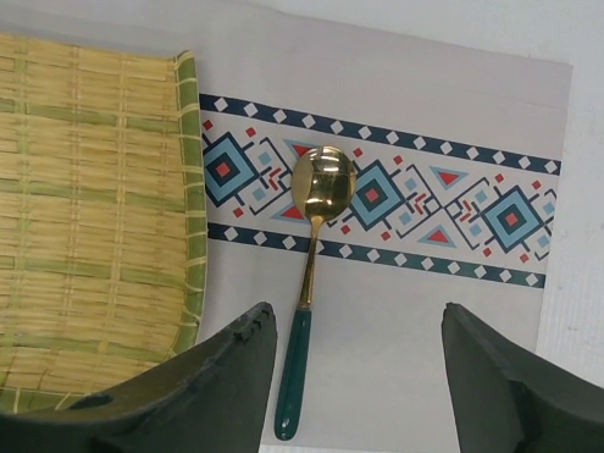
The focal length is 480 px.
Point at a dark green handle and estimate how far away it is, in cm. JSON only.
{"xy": [293, 379], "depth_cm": 30.3}
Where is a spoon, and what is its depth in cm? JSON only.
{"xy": [326, 175], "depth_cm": 27.8}
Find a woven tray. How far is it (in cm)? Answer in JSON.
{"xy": [89, 195], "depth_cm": 27.8}
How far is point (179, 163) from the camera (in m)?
0.269
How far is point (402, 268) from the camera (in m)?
0.316
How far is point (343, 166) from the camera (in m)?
0.283
